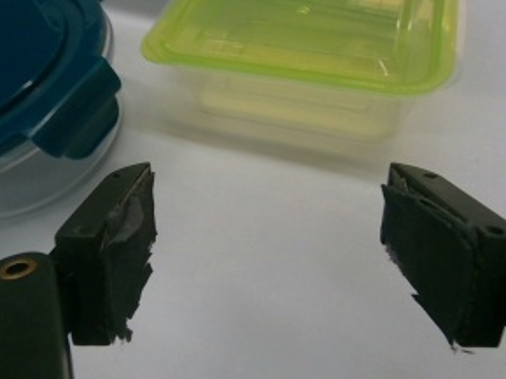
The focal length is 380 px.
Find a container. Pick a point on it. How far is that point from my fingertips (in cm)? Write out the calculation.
Where the fingertips would meet: pixel (267, 190), depth ~ 11.2 cm
Container: pixel (309, 42), depth ~ 25.9 cm
Ahead = object depth - fingertip depth = 25.9 - 11.2 = 14.7 cm
Right of the fingertips ~ 4.0 cm
Down from the fingertips ~ -9.2 cm
Straight-line distance = sqrt(ahead**2 + right**2 + down**2) = sqrt(14.7**2 + 4.0**2 + (-9.2)**2) = 17.8 cm
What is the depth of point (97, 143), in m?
0.185
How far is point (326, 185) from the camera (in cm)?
20.0
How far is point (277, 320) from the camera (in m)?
0.166
